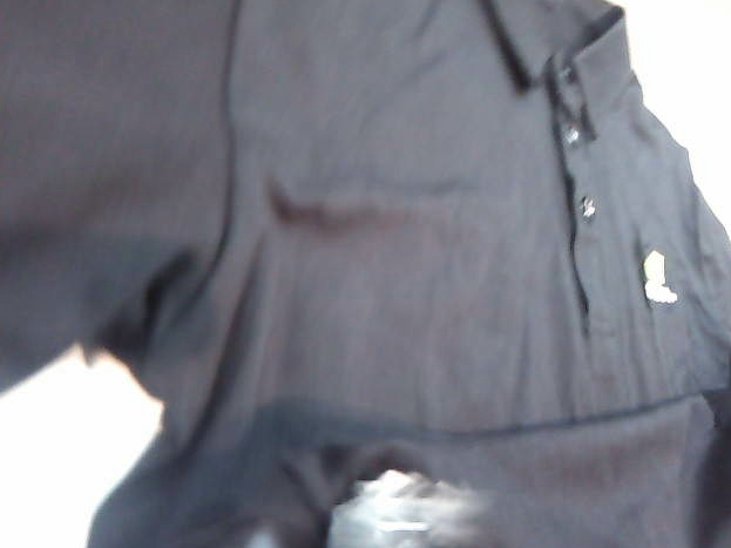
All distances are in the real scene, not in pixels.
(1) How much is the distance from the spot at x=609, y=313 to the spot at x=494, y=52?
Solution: 16.7 centimeters
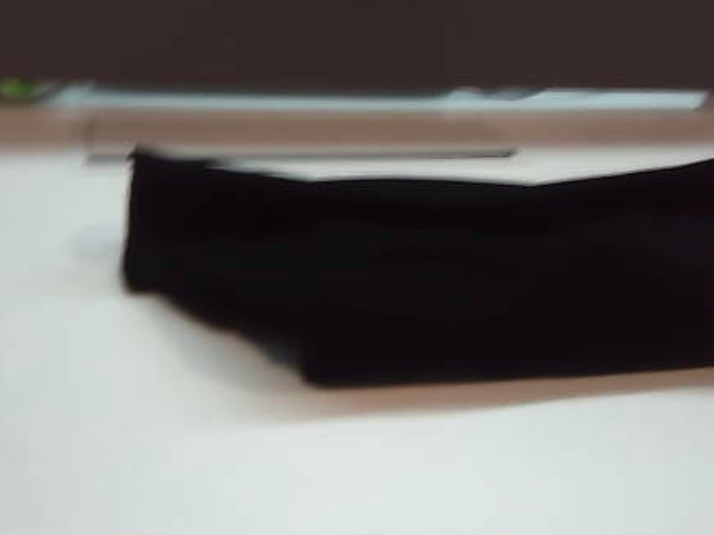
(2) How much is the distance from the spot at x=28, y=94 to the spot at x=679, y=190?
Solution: 57.5 centimeters
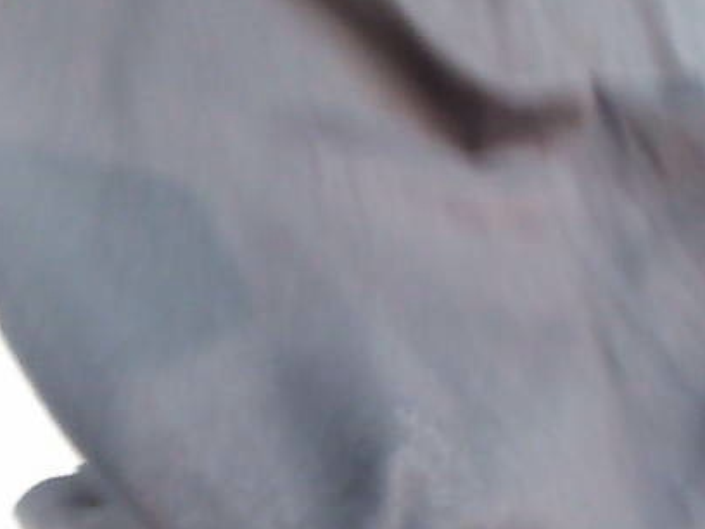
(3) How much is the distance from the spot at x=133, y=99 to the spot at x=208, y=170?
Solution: 2.6 centimeters
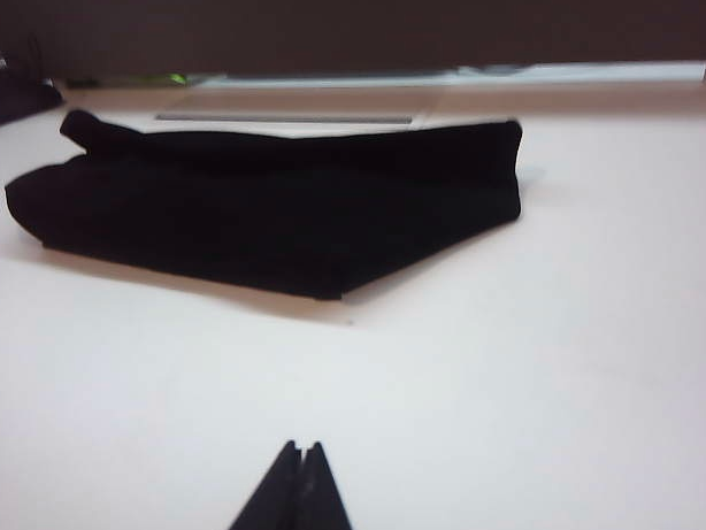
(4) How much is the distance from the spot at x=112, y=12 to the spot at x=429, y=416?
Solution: 80.8 centimeters
